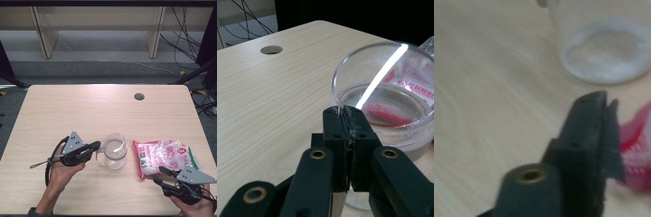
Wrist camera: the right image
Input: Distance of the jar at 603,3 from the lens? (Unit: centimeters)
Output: About 19.6 cm from the camera.
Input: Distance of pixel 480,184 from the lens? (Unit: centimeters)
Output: About 20.7 cm from the camera.
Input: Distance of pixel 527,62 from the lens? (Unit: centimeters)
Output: About 27.8 cm from the camera.
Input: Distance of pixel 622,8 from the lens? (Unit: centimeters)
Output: About 19.8 cm from the camera.
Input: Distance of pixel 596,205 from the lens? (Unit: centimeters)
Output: About 7.7 cm from the camera.
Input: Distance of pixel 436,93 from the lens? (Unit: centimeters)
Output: About 27.4 cm from the camera.
